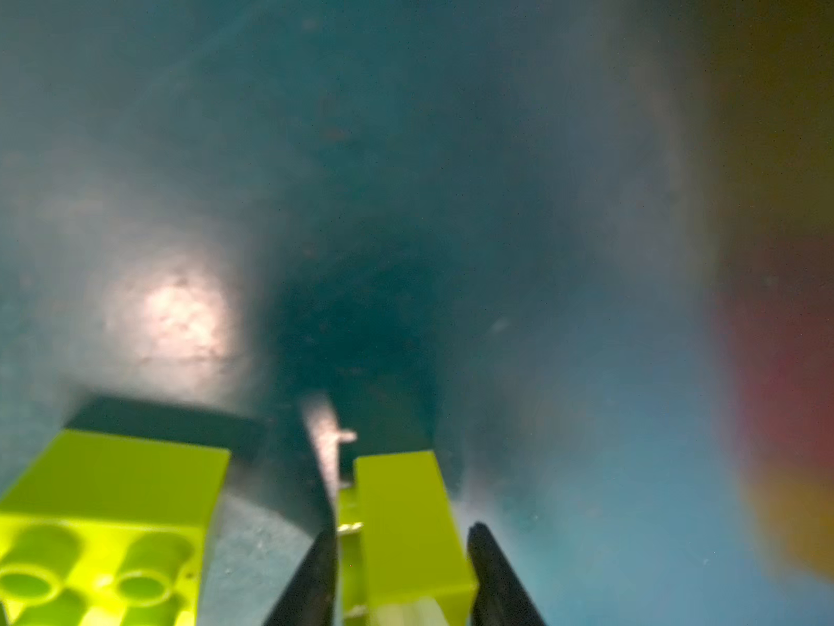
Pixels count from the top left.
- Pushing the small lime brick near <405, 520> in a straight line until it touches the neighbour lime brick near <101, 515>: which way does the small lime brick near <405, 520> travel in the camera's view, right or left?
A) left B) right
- A
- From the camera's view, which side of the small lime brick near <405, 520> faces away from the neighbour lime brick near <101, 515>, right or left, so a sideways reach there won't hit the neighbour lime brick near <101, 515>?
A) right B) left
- A
